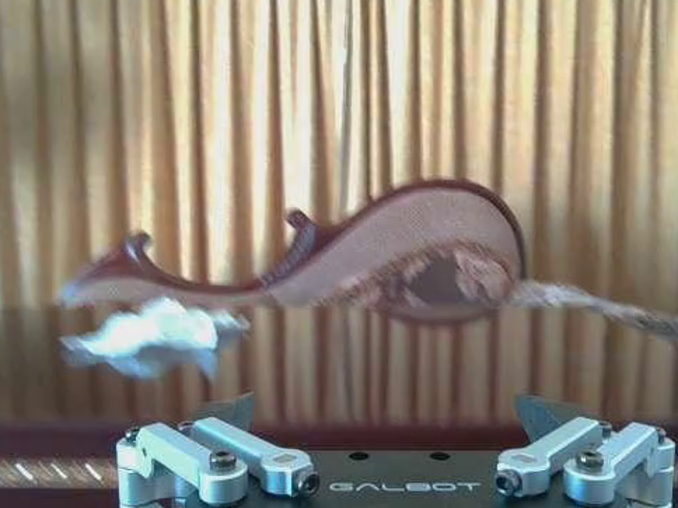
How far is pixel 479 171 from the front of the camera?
2451 mm

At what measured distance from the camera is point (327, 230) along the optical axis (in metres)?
1.949

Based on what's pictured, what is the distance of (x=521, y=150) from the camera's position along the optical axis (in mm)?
2419

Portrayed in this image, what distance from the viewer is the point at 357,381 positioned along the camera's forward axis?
1.311 ft

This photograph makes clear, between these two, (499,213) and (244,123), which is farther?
(244,123)

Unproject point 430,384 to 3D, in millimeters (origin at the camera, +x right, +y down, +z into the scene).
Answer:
(67, 94, 390)

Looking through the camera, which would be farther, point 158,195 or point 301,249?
point 158,195

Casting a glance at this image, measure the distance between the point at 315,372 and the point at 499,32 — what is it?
2372 mm

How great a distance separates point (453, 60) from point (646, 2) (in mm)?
890

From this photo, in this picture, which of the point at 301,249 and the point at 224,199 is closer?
the point at 301,249

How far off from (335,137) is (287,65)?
1.220ft

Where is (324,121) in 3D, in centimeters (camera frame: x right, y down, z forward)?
(-6.0, -57.9, 241.8)

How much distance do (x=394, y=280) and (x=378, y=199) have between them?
15.61 inches

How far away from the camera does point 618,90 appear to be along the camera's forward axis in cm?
240.3

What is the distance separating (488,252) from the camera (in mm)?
1667

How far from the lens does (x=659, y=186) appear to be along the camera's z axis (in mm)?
2408

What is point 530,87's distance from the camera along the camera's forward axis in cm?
240.8

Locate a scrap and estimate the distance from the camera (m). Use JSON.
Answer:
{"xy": [143, 337], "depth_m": 0.510}
